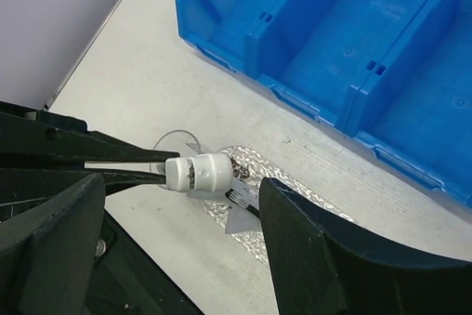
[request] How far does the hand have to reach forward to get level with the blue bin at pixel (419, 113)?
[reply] The blue bin at pixel (419, 113) is 9.2 in ahead.
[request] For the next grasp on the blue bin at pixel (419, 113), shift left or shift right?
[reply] The blue bin at pixel (419, 113)? right.
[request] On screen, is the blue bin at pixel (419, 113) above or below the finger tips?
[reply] In the photo, the blue bin at pixel (419, 113) is above the finger tips.
